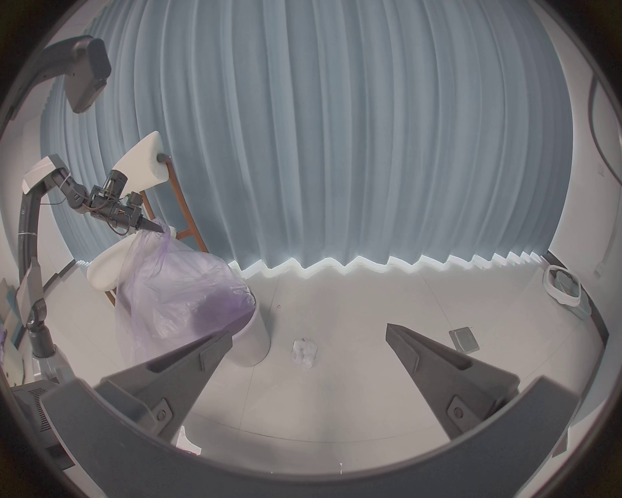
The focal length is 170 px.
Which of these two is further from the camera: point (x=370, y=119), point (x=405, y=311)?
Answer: point (x=405, y=311)
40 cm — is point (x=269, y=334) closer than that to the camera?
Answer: No.
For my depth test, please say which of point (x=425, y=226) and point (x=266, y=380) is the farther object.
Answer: point (x=425, y=226)
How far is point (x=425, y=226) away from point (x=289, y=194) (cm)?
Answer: 70.3
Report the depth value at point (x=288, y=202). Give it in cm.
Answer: 75.7
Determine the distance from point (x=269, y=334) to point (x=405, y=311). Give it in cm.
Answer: 59.5
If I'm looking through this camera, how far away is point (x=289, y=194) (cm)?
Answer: 73.1
